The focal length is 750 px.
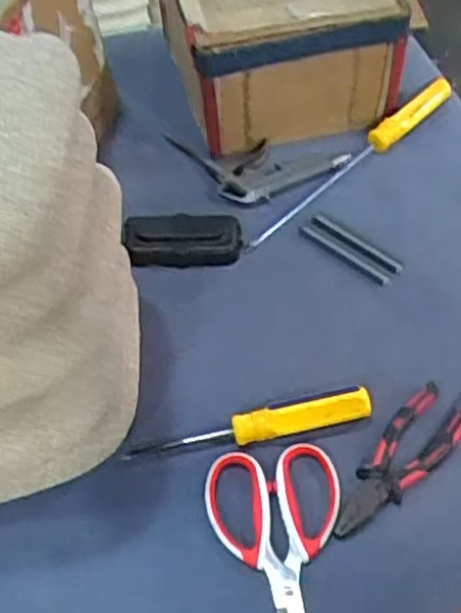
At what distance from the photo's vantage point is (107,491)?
1.917 feet

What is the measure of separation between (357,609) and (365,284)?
0.301 meters

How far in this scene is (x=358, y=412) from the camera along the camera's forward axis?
0.593 m

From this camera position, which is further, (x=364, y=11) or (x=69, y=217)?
(x=364, y=11)

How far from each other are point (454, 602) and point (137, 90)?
63.0 centimetres

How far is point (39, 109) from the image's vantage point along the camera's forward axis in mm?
432

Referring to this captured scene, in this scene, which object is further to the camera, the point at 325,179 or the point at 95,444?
the point at 325,179

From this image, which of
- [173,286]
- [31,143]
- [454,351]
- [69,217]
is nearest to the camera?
[31,143]

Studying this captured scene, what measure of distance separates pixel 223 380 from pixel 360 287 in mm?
162

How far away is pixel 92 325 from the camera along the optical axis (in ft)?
1.636

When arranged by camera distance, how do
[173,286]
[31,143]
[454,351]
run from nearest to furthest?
[31,143] → [454,351] → [173,286]

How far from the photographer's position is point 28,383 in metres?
0.472

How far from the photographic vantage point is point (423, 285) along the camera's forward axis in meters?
0.688

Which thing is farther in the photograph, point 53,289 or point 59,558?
point 59,558

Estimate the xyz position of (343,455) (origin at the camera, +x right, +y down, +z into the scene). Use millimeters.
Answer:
(90, 120, 586)

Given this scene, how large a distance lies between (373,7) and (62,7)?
11.23 inches

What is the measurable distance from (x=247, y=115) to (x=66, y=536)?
452mm

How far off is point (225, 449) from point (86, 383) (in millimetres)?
147

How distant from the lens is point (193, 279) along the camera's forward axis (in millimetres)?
710

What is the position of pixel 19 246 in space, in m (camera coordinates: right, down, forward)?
(-0.103, -0.028, 0.386)

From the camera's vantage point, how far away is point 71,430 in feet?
1.646

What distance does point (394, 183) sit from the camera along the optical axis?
2.473ft

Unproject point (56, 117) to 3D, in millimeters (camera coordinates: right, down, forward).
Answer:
(-96, -104, 444)
